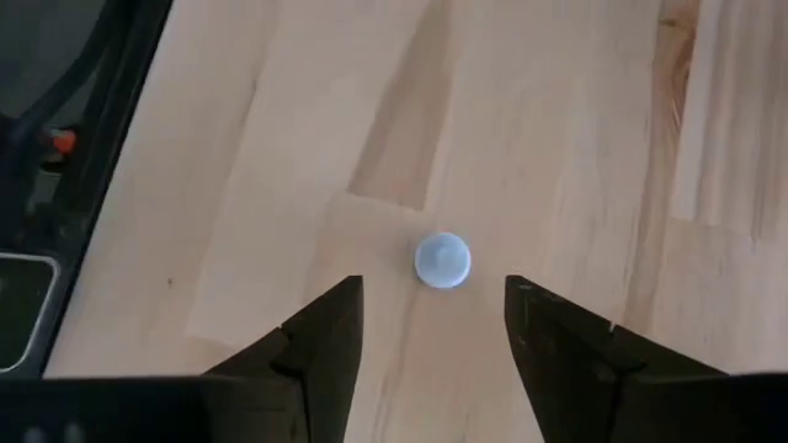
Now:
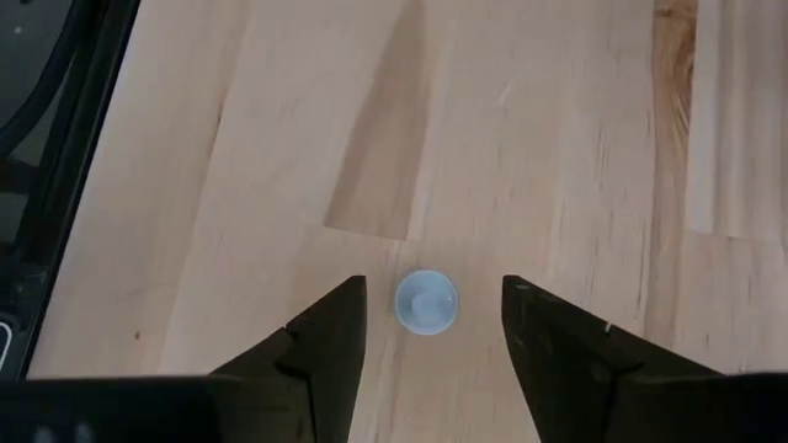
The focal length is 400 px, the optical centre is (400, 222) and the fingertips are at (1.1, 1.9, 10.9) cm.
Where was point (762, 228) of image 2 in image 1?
[736, 219]
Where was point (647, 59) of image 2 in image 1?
[649, 64]
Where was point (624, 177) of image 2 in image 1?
[620, 168]
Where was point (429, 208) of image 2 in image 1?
[445, 184]
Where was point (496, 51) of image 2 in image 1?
[514, 49]
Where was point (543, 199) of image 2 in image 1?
[547, 185]
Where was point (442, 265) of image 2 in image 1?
[456, 232]
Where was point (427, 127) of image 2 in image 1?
[446, 114]
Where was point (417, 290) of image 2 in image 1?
[439, 246]
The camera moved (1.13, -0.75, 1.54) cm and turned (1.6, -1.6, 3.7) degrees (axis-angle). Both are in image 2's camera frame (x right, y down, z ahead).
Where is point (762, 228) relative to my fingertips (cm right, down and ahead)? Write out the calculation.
Same point in image 1: (736, 219)
Lens distortion: small
Corrected for the turn = (736, 219) rotated by (-1.6, 1.6, -3.7) degrees = (755, 208)
Shift in y = 208 - 228 = -20 px
Pixels from centre = 208 - 222 = -14 px
Depth = (focal length * move down - pixels from centre * move ahead) / shift = (400 * (-0.75) - (-14) * 1.54) / (-20) = (-300 - (-21.56)) / (-20) = -278.44 / (-20) = 13.9 cm
Right of the camera ~ 12.8 cm
Down from the camera ~ 0.2 cm
From the fingertips = (right, down, depth) - fingertips = (12.8, 0.2, 13.9) - (1.1, 1.9, 10.9) = (11.7, -1.7, 3.0) cm
Between the fingers? no
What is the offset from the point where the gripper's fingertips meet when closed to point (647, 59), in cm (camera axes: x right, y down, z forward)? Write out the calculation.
Same point in image 1: (649, 64)
Lens distortion: small
Corrected for the turn = (649, 64) rotated by (-1.6, 1.6, -3.7) degrees = (651, 58)
Shift in x = 651 - 647 = 4 px, too small to triangulate
Depth by eye ~ 14.7 cm
Right of the camera ~ 9.2 cm
Down from the camera ~ -6.1 cm
From the fingertips = (right, down, depth) - fingertips = (9.2, -6.1, 14.7) - (1.1, 1.9, 10.9) = (8.1, -8.0, 3.8) cm
Between the fingers? no
